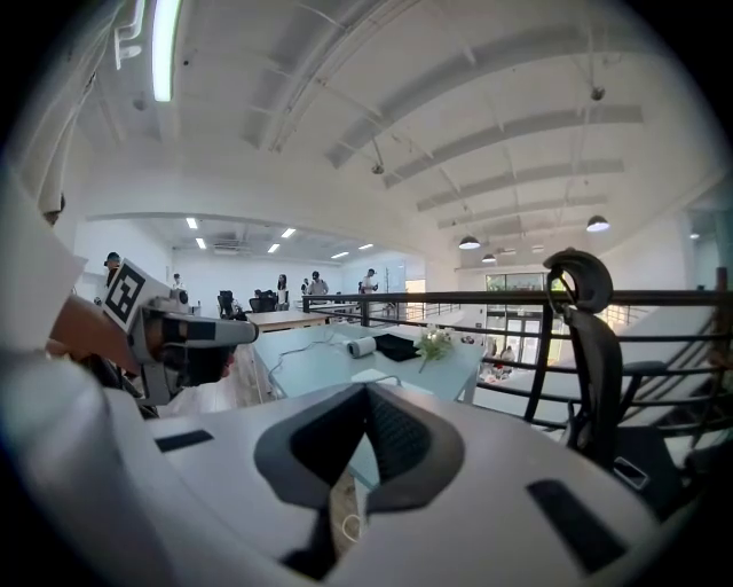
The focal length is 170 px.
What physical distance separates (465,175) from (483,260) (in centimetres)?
319.0

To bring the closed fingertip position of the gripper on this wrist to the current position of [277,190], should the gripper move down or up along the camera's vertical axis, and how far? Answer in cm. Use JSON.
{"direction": "up", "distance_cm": 173.4}

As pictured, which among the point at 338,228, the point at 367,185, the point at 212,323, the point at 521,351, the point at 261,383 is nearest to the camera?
the point at 212,323

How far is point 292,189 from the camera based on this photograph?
251.2cm

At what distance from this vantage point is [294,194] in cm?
254.7

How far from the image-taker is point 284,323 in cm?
166.0

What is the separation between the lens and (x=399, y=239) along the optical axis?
4310 mm

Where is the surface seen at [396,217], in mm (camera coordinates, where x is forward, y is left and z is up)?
(4232, -733, 2020)

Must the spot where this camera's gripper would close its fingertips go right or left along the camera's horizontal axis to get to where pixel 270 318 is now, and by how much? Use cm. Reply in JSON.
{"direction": "left", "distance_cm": 118.4}

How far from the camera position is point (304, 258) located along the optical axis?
6.00 metres

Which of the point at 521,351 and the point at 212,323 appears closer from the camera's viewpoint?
the point at 212,323

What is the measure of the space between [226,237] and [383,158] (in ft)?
18.32

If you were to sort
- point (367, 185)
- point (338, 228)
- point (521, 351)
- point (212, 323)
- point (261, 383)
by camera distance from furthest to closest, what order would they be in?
1. point (521, 351)
2. point (367, 185)
3. point (338, 228)
4. point (261, 383)
5. point (212, 323)

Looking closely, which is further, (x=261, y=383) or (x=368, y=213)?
(x=368, y=213)

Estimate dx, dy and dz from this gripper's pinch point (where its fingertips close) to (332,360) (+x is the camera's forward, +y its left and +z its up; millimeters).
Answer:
(561, 138, -212)

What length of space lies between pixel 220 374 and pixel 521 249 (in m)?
7.14

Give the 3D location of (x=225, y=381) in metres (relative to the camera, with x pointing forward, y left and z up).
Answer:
(1.635, 1.764, -1.058)

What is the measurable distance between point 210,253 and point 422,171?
6.70m

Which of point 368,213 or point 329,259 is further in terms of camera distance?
point 329,259

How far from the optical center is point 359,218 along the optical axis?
11.322 feet

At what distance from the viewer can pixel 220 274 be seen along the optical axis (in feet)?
15.36

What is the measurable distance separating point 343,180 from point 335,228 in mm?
1095

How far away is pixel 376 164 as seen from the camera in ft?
7.26

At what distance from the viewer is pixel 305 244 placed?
5.86 m

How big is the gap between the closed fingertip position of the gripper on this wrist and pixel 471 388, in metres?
0.84

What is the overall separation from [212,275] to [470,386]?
6.87 m

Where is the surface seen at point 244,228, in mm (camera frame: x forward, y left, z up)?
(4661, 3978, 2133)
